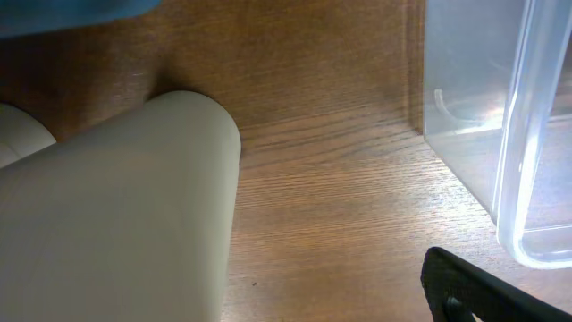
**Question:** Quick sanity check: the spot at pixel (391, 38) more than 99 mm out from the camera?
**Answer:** Yes.

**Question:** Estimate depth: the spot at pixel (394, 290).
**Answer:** 262 mm.

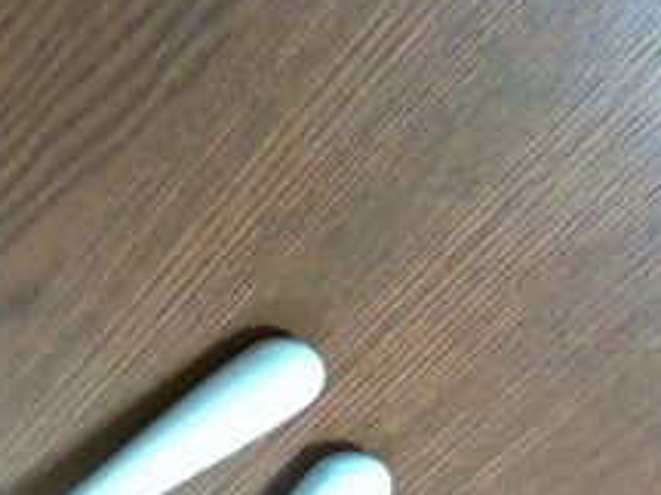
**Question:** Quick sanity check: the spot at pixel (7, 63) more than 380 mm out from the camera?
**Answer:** No.

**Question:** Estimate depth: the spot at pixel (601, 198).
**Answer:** 246 mm.

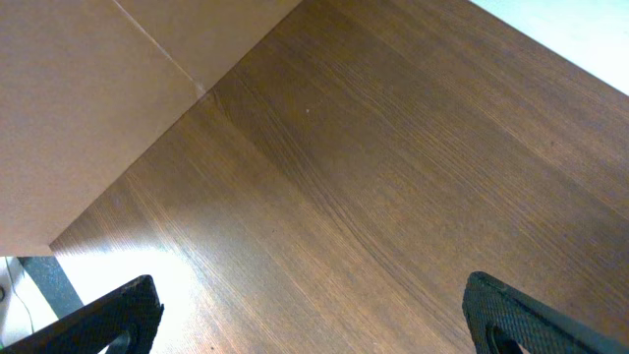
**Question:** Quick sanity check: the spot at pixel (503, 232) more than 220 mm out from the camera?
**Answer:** Yes.

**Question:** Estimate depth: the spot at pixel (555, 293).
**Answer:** 405 mm.

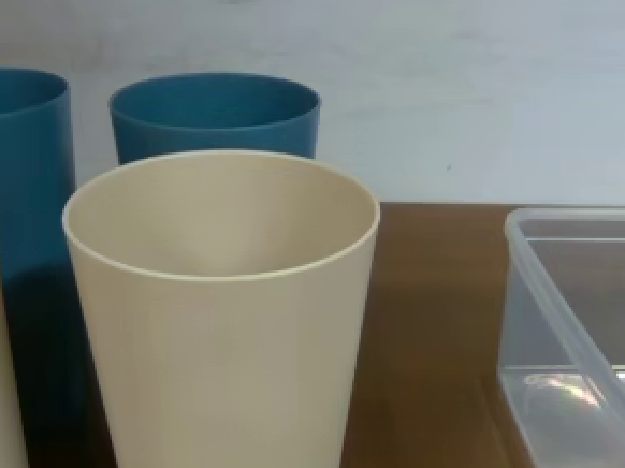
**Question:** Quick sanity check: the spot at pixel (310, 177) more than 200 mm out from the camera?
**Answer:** Yes.

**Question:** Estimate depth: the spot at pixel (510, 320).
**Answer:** 387 mm.

